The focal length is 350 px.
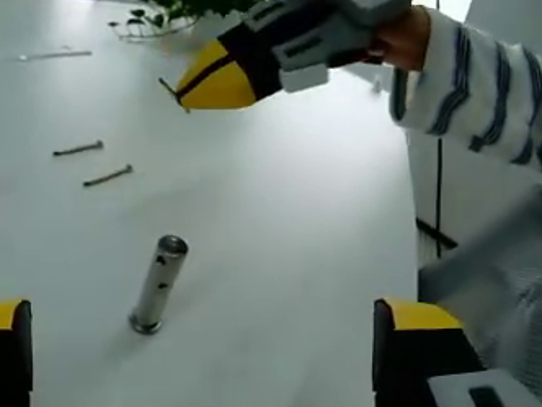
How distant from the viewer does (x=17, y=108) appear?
0.878 feet

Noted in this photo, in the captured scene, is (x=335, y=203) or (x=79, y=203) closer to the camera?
(x=79, y=203)

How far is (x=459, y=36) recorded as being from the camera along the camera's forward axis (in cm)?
21.2

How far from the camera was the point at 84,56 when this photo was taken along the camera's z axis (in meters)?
0.455

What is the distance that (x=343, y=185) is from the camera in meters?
0.440

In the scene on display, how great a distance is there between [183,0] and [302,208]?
0.657 m

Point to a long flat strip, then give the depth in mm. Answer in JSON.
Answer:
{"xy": [2, 56], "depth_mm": 341}

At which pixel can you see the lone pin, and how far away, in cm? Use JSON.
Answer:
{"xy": [160, 283], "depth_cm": 14.7}

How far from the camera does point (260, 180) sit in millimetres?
360

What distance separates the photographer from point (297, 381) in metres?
0.185

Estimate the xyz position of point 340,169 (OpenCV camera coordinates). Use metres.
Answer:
(0.100, -0.046, 0.485)

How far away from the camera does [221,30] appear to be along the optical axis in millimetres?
782

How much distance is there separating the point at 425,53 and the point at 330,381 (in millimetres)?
231

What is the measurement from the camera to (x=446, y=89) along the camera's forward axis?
0.745 ft

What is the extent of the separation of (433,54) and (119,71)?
44.0 cm

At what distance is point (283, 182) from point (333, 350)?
0.207 metres

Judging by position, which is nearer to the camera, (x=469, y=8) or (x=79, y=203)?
(x=79, y=203)

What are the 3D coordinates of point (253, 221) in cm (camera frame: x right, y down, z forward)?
(-1.4, 1.5, 29.5)

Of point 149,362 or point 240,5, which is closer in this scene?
point 149,362
